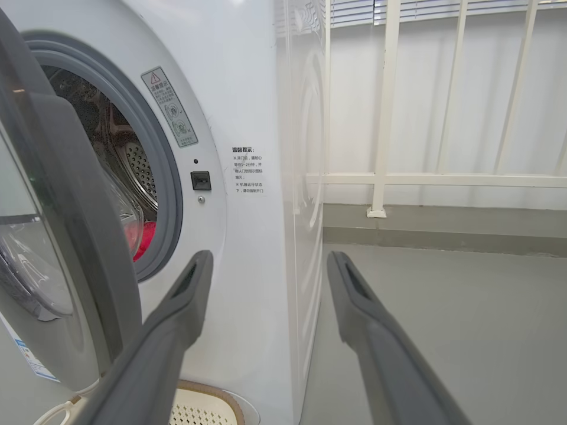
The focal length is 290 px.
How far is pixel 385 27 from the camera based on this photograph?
1.147 m

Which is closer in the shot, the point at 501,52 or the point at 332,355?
the point at 332,355

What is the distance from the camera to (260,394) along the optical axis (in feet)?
1.376

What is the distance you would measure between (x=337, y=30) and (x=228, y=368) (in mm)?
1261

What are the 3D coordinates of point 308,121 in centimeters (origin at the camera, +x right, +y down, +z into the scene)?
(3.4, -13.2, 43.6)

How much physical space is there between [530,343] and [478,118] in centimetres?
85.5

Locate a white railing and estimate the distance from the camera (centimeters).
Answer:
(473,176), 115.6 centimeters

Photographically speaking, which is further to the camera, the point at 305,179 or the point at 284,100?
the point at 305,179

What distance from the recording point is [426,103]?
122.4cm

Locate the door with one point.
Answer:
(59,247)

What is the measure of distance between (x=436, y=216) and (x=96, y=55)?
125.9cm

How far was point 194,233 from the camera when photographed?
359 millimetres

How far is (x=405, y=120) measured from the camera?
4.128 ft

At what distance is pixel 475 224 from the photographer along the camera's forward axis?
3.778 ft

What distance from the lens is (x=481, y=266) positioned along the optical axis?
1009 millimetres

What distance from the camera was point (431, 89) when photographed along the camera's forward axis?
3.947 feet

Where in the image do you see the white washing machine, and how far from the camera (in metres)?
(249, 117), 0.276 metres

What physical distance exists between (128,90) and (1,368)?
2.739 feet

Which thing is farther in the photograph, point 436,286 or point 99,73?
point 436,286

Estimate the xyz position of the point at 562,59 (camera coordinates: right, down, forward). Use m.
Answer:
(0.967, -0.530, 1.065)
